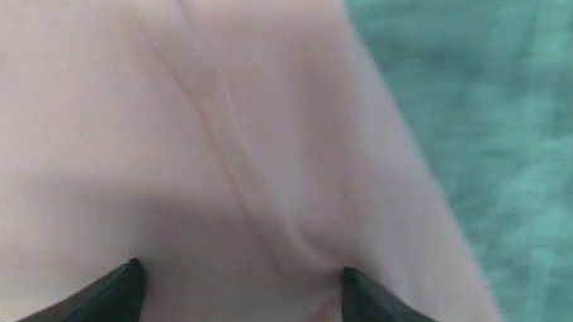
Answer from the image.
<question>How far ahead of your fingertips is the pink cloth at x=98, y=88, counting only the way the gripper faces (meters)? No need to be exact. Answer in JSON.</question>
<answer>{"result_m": 0.03}</answer>
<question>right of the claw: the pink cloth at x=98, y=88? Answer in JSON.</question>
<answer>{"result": false}</answer>
